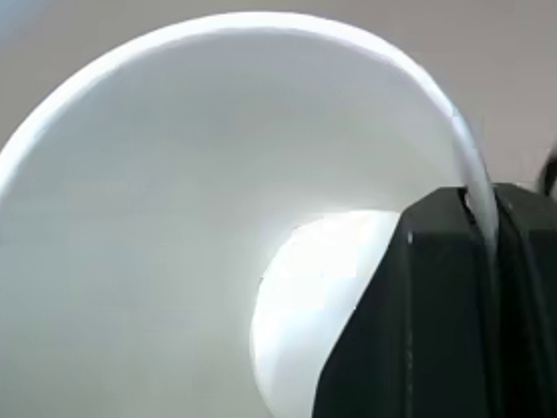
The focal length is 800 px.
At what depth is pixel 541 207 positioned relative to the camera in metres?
0.081

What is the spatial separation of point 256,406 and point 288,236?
30 mm

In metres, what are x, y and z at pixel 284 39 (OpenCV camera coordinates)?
(0.001, -0.019, 0.086)

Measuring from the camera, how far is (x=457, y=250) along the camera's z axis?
0.242 feet

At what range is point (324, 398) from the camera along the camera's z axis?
0.221 feet

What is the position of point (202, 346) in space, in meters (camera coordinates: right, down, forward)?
(-0.012, 0.022, 0.135)

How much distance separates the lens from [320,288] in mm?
139

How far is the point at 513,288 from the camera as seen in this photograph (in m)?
0.072

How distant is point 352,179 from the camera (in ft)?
0.429

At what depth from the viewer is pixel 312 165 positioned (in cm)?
13.0

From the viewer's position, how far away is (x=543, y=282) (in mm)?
69

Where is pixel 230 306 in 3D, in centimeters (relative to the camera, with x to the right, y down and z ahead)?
(-0.8, 1.7, 14.1)

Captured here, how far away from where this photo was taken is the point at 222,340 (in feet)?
0.455
